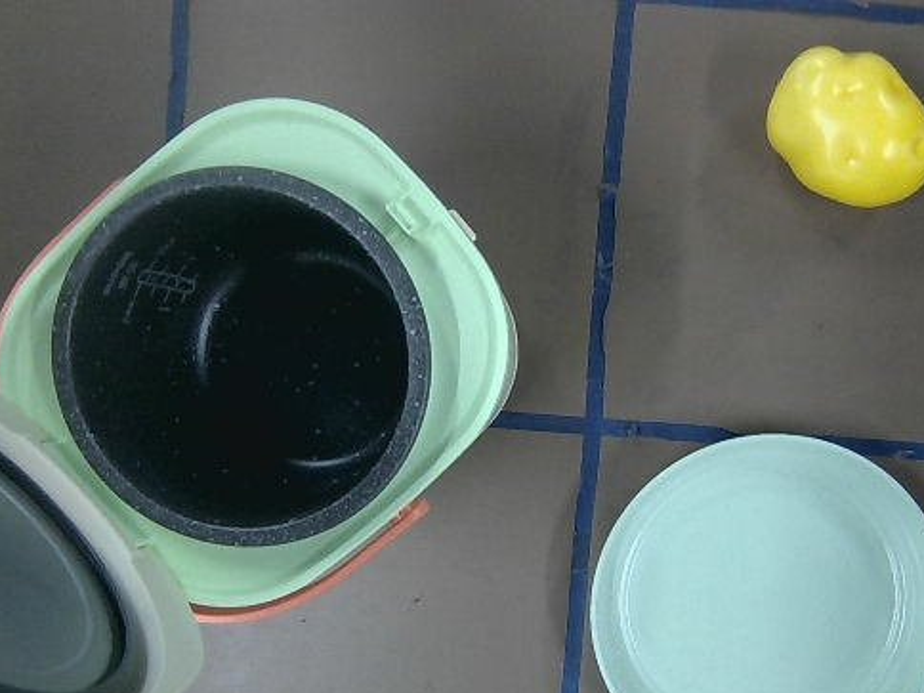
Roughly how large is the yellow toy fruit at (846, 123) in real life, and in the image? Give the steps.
Real span ≈ 9.3 cm
Edges: (794, 58), (906, 198)
Span in pixels = √((906 − 794)² + (198 − 58)²) = 179 px
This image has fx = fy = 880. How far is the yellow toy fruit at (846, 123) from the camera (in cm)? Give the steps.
Distance = focal length × real span ÷ span in pixels = 880 × 9.3 ÷ 179 = 45.7 cm
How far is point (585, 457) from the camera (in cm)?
51.0
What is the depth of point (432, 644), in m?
0.522
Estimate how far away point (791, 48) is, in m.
0.485
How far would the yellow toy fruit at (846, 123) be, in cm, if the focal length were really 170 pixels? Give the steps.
Distance = focal length × real span ÷ span in pixels = 170 × 9.3 ÷ 179 = 8.8 cm
